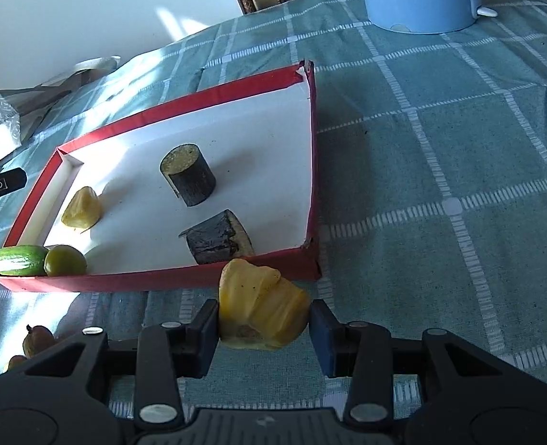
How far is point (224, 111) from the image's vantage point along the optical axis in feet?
1.089

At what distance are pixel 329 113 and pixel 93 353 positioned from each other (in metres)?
0.277

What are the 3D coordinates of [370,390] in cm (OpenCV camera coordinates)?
(2.0, 3.3, 6.5)

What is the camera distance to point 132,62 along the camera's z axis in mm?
585

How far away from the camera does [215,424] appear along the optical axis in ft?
0.177

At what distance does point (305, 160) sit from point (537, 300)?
19.0 centimetres

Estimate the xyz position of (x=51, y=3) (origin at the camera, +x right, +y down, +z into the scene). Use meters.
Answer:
(-0.509, -0.507, 0.596)

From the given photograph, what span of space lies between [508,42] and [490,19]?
6.7 centimetres

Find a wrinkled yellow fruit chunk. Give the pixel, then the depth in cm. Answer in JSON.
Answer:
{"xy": [263, 308], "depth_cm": 12.3}

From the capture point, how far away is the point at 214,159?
0.304 m

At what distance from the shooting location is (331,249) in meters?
0.219

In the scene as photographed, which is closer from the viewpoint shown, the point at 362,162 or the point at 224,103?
the point at 362,162

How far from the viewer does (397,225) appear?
0.696 feet

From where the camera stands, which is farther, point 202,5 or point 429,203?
point 202,5

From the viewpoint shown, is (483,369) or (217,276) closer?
(483,369)

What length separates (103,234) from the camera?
0.294 m

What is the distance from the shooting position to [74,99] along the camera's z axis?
58.4 centimetres

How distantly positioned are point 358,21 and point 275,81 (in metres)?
0.203
